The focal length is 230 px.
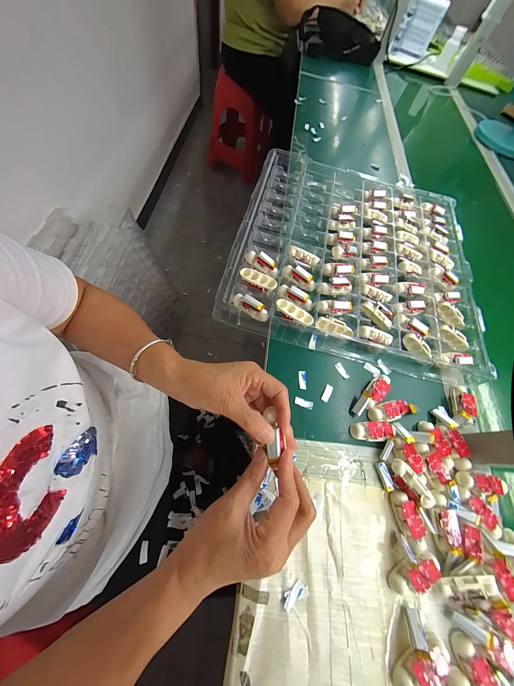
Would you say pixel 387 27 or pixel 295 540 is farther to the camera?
pixel 387 27

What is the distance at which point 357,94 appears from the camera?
0.881 meters

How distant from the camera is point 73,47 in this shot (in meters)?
0.978

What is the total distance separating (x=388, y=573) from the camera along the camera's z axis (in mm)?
271

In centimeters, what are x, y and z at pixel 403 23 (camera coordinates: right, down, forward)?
(56.3, -123.1, 90.1)

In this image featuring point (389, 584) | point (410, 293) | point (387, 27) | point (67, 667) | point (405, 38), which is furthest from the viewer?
point (405, 38)

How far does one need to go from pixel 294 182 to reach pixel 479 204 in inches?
36.93

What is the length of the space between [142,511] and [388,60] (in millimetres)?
1695

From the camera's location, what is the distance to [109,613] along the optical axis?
21.5 centimetres

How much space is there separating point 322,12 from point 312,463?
152.6cm

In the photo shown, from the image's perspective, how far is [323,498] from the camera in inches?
11.58

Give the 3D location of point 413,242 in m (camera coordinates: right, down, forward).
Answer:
(0.329, -0.211, 0.492)

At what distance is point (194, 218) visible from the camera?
4.867 ft

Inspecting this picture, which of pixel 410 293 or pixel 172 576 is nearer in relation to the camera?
pixel 172 576

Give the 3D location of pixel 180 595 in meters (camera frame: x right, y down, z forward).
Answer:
(-0.063, 0.208, 0.193)

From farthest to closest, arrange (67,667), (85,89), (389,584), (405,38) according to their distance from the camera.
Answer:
(85,89) > (405,38) > (389,584) > (67,667)

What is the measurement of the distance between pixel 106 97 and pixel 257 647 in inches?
73.82

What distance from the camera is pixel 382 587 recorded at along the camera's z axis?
0.267 m

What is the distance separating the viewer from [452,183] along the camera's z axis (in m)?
0.964

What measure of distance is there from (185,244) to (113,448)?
1311 mm

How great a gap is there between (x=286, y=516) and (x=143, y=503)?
0.802 ft

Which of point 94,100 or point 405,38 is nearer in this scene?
point 405,38

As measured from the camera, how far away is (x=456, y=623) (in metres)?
0.255
